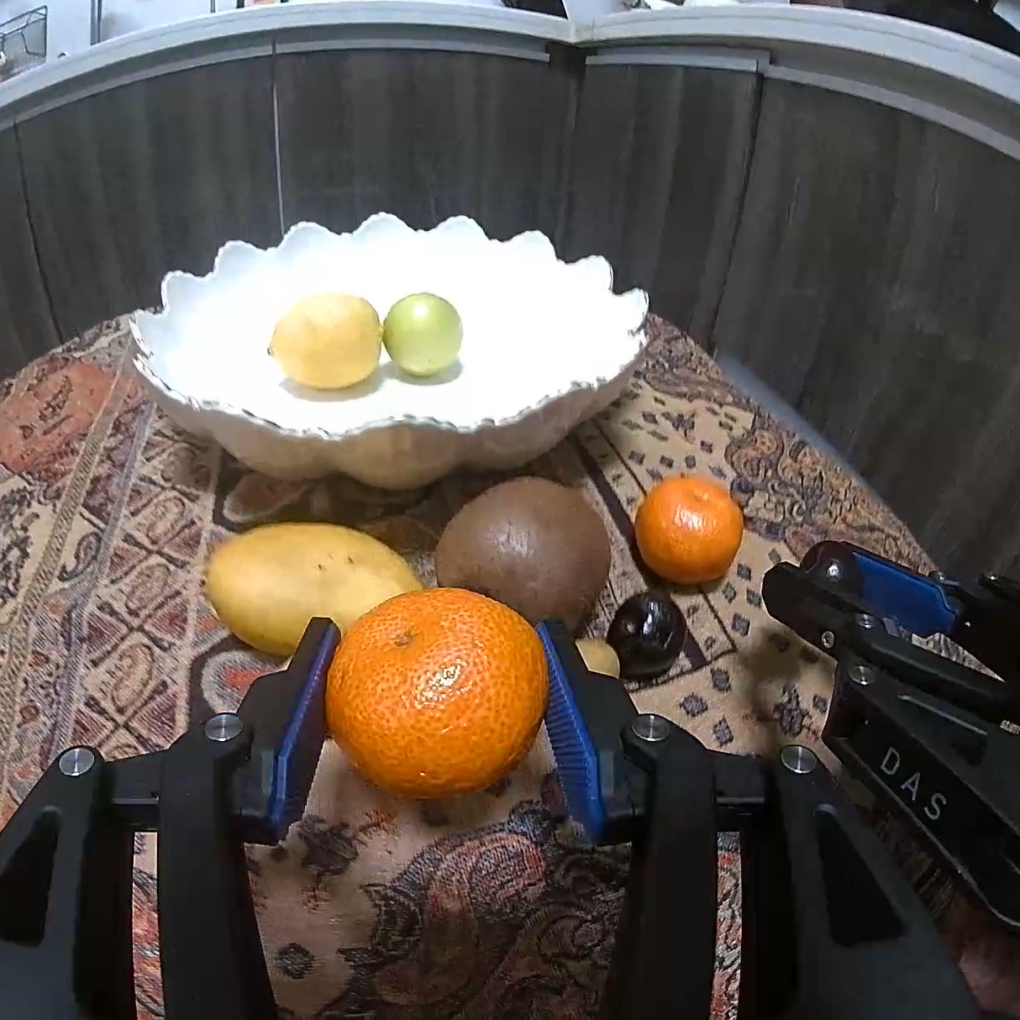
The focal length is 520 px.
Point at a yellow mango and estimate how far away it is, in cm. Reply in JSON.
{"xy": [276, 578], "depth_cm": 15.6}
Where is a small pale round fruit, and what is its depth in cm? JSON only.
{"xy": [421, 323], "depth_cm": 27.2}
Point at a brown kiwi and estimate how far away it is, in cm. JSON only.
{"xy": [528, 544], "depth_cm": 15.6}
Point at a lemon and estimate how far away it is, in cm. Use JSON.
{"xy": [327, 343], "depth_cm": 25.1}
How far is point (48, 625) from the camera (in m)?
0.16
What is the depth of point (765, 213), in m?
0.36
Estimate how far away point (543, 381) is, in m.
0.29
